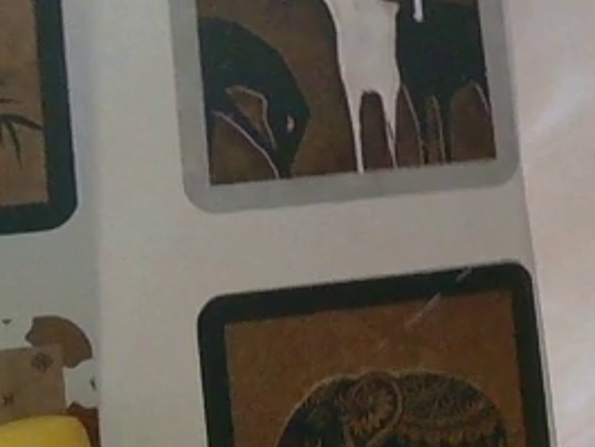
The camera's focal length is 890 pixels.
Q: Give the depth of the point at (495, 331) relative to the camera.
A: ~10.5 centimetres
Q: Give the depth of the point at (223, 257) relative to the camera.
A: ~10.4 centimetres
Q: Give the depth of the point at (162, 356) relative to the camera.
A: ~10.3 centimetres
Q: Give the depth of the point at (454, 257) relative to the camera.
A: ~10.5 centimetres
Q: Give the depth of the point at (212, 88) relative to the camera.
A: ~10.4 centimetres
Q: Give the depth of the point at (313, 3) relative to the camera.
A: ~10.5 centimetres
